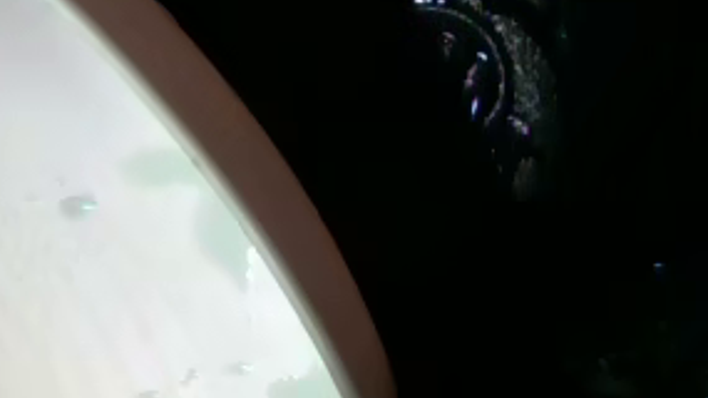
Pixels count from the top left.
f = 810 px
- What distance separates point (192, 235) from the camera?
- 10.2 cm, roughly.
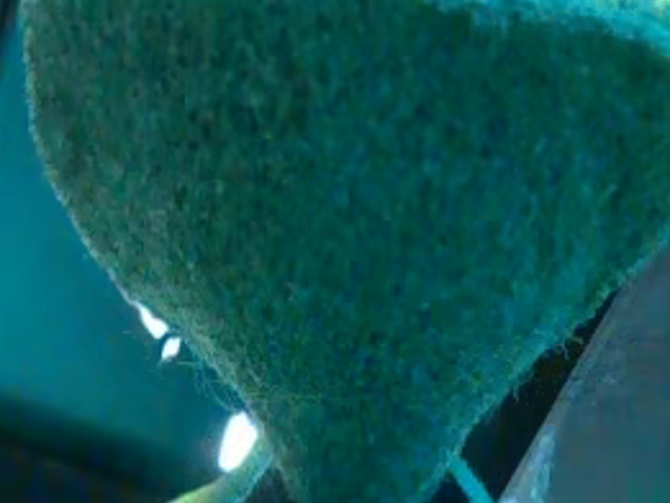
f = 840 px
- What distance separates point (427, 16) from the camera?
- 6.0 cm, roughly.
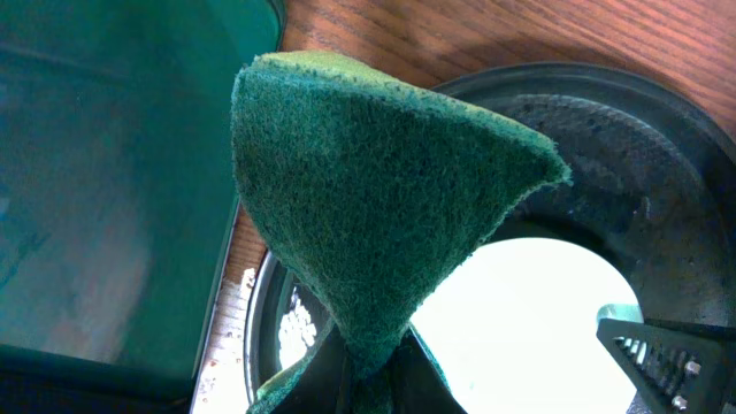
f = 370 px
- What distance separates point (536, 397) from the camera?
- 27.2 cm, roughly.
